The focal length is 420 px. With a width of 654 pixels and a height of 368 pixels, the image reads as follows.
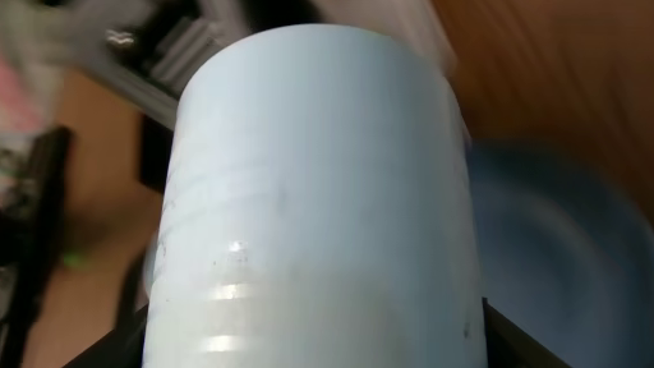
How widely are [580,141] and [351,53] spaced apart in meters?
0.338

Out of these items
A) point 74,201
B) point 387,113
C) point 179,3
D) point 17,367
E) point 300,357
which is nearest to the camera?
point 300,357

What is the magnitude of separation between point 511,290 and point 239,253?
0.923 feet

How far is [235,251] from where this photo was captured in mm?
70

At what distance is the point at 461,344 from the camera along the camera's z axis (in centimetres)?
7.5

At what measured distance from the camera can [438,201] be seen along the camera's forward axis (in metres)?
0.082

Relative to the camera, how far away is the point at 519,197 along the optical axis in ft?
1.038

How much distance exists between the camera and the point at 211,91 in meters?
0.086

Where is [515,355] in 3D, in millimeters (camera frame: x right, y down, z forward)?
(35, 32, 79)

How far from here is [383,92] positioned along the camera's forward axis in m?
0.084

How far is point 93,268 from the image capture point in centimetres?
44.2

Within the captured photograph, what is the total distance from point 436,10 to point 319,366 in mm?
519

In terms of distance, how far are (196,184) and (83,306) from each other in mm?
427

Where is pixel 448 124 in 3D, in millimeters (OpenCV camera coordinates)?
(27, -13, 95)

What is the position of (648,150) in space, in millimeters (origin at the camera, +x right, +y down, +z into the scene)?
(249, -26, 332)

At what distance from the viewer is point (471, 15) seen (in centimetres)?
47.9

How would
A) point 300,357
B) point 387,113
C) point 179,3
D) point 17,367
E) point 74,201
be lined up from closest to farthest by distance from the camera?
1. point 300,357
2. point 387,113
3. point 179,3
4. point 17,367
5. point 74,201

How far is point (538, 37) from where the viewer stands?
43.1 cm

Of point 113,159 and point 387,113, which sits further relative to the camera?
point 113,159

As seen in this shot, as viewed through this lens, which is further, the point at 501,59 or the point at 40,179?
the point at 40,179

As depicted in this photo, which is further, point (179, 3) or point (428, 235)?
point (179, 3)

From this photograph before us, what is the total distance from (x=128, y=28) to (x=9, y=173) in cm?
56.6

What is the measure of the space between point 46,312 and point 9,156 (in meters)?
0.266
